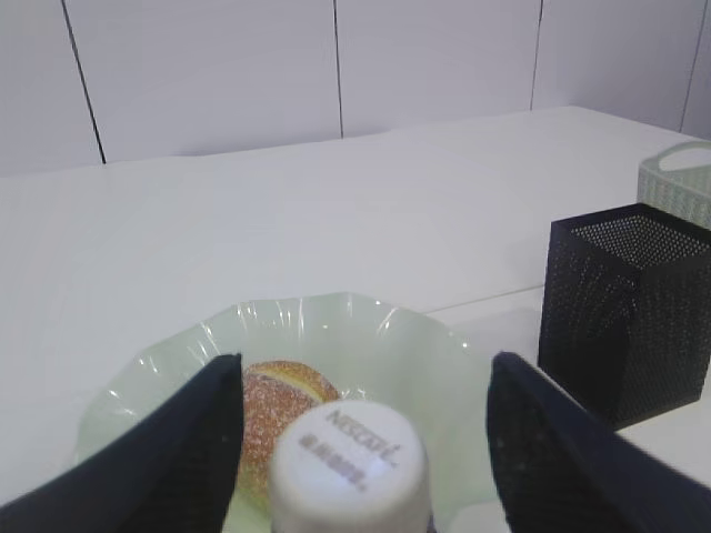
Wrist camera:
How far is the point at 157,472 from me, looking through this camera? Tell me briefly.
The camera is separated from the point at 157,472 by 7.4 cm.
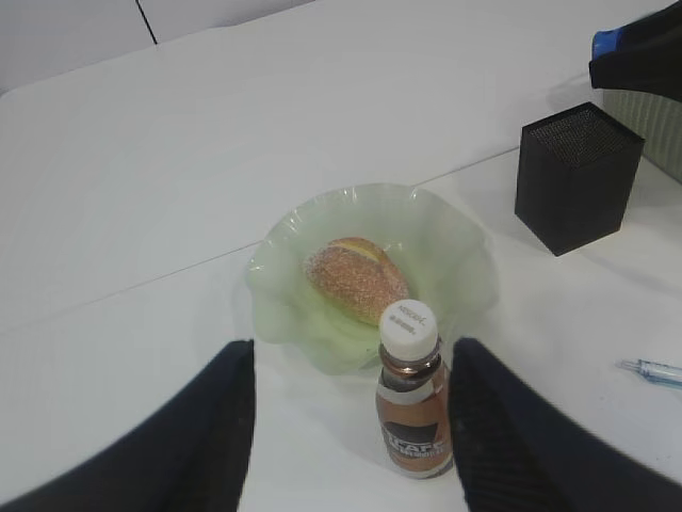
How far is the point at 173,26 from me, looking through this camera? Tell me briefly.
The camera is separated from the point at 173,26 by 97.8 cm.
